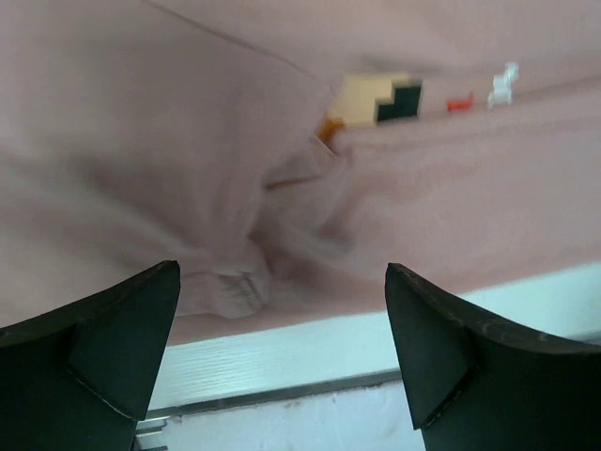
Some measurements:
Question: Which of the point at [483, 175] and the point at [375, 56] is the camera farther from? Answer in a sentence.
Answer: The point at [483, 175] is more distant.

Question: Tell which is farther away: the point at [551, 309] or the point at [143, 390]. Answer in a sentence.
Answer: The more distant is the point at [551, 309].

Question: Which one is more distant from the lens: the point at [93, 30] or the point at [430, 431]? Tell me briefly.
Answer: The point at [93, 30], by depth.

Question: In this picture, how far from the camera is the point at [343, 278]? Tell me briefly.
Answer: Roughly 21.4 cm.

Question: how far the point at [343, 278] from the point at [483, 175]
Answer in a sentence.
Answer: My estimate is 9.3 cm.

Question: The point at [143, 390] from the point at [551, 309], distance? Tell me briefly.
Answer: Straight line: 29.7 cm.

